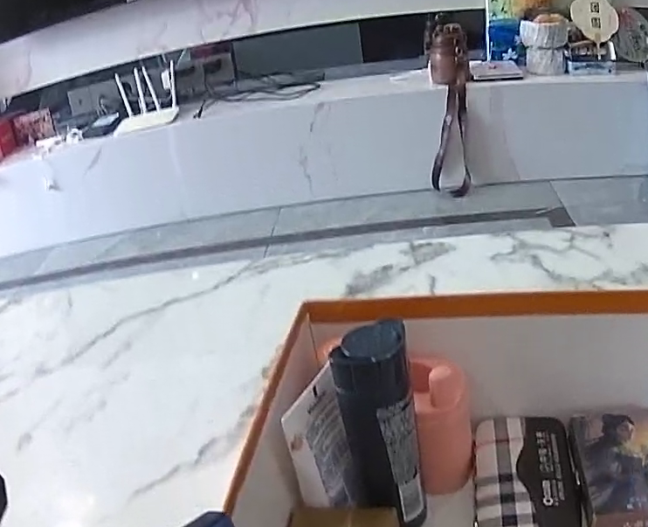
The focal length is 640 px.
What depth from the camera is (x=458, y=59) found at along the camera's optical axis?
1.758m

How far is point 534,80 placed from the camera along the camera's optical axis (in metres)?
1.740

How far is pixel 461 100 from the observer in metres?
1.761

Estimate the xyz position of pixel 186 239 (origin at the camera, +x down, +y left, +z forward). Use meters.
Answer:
(-0.077, 0.401, 1.887)

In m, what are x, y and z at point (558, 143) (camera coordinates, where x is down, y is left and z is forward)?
(-0.360, -0.659, 1.789)

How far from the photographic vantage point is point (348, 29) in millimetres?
1981

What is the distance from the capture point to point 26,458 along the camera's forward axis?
503mm

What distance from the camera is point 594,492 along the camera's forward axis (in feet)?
1.105

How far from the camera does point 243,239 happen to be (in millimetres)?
1800

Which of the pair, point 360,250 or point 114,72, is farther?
point 114,72

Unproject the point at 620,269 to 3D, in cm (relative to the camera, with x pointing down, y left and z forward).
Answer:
(0.1, -28.7, 59.5)

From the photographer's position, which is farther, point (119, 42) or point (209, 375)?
point (119, 42)

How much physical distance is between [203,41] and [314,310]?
5.879 feet

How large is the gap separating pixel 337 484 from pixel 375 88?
1635 millimetres

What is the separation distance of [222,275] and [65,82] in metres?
1.691

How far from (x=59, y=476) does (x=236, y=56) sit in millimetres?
1768

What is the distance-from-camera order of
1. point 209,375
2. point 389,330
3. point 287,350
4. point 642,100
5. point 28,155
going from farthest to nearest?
point 28,155
point 642,100
point 209,375
point 287,350
point 389,330

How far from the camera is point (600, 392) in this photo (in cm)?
39.2

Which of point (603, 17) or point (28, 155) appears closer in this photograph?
point (603, 17)

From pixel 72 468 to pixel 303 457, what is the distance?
25.4 centimetres

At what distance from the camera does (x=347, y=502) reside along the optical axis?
0.358 metres

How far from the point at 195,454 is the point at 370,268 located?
28.5 cm

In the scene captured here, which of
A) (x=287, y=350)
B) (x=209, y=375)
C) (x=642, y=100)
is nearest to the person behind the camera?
(x=287, y=350)
